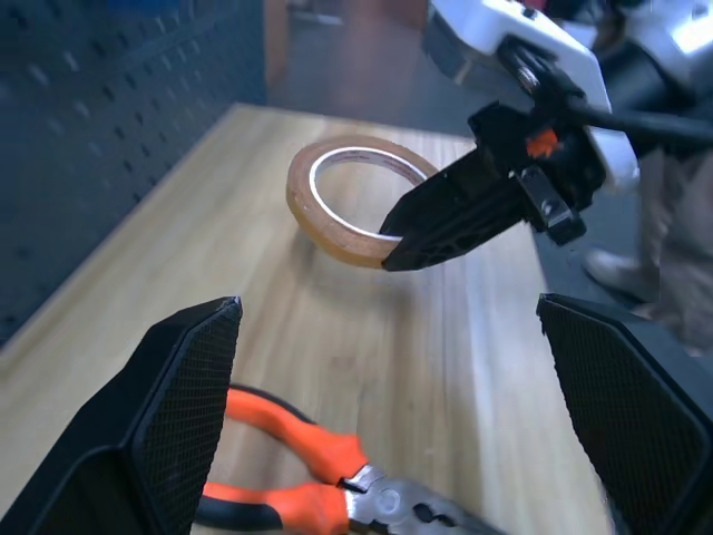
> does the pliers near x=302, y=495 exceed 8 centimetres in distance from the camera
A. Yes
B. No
A.
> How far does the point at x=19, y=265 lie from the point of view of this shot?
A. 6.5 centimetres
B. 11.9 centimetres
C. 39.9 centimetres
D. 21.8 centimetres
D.
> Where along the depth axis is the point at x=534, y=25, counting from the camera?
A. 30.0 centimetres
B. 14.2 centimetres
B.
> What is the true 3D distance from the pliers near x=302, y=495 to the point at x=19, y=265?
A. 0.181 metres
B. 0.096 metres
A.
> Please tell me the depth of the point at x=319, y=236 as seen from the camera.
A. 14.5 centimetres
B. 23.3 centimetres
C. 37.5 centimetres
B.
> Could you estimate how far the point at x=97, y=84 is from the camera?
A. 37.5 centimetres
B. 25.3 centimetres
B.
